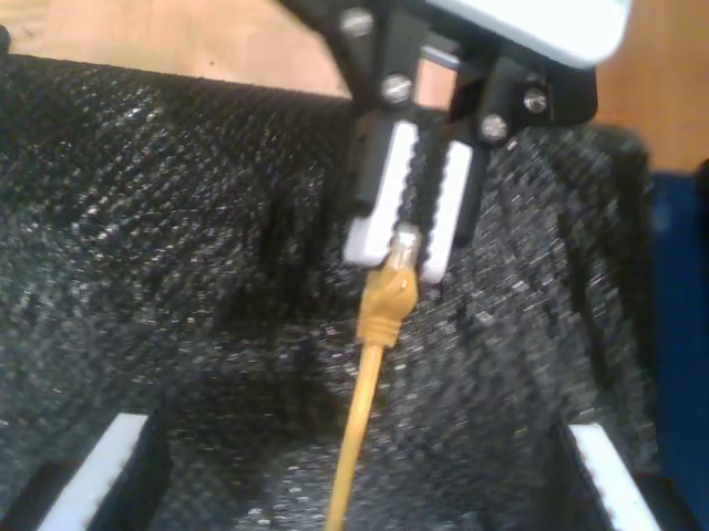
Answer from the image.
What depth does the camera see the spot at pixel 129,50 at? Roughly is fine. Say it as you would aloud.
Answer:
Twenty-four inches.
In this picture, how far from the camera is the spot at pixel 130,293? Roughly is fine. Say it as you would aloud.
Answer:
Eighteen inches.
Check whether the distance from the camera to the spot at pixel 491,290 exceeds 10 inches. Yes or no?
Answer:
Yes.
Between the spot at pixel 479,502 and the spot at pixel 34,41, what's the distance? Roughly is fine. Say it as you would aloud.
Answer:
Twenty-one inches.
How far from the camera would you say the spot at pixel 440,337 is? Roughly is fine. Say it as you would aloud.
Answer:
Nineteen inches.
